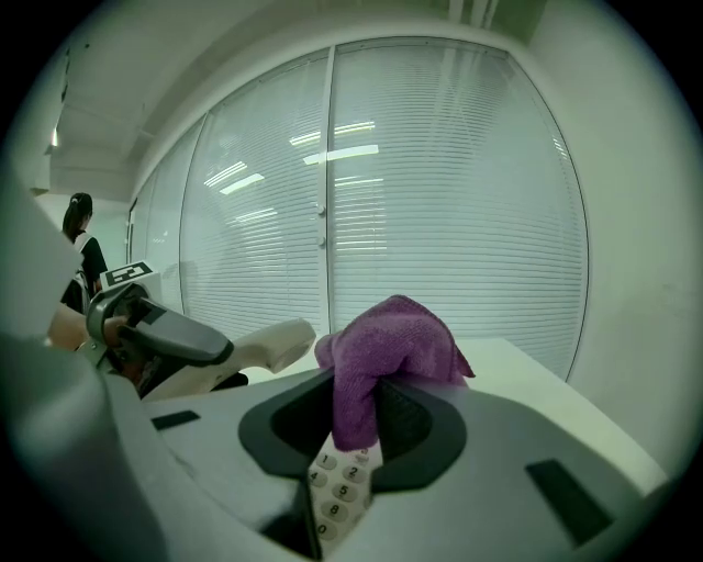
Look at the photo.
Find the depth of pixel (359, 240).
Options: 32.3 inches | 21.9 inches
21.9 inches
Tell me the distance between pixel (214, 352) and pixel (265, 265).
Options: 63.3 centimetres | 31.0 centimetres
63.3 centimetres
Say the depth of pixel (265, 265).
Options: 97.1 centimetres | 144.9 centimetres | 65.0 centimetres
65.0 centimetres
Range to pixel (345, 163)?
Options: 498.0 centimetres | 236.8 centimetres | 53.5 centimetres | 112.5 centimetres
53.5 centimetres
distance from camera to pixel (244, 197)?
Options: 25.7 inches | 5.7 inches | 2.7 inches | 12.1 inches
25.7 inches
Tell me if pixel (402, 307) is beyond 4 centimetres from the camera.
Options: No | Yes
Yes
